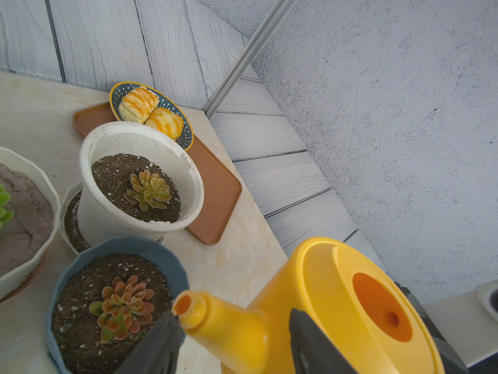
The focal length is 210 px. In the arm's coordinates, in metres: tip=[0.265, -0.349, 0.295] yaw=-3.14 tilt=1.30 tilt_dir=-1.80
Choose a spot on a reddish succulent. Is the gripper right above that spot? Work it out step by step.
Reddish succulent: at (124, 308)
Spot straight below the gripper: (102, 363)
Offset right in the picture ≈ -0.001 m
Offset up in the picture ≈ 0.043 m
Picture right, in the arm's axes = (cos(yaw), sin(yaw)) = (cos(-3.14), sin(-3.14)) = (-1.000, -0.002)
Picture up, in the arm's axes = (-sin(yaw), cos(yaw)) = (0.002, -1.000)
Move = offset right × picture right + offset up × picture up = -0.001 × (-1.000, -0.002) + 0.043 × (0.002, -1.000) = (0.001, -0.043) m
Target = tip + move = (0.265, -0.349) + (0.001, -0.043) = (0.266, -0.392) m
Distance to move = √(0.001² + (-0.043)²) = 0.043 m
Lined up (within 0.02 m)? 0.043 ≥ 0.02, so no
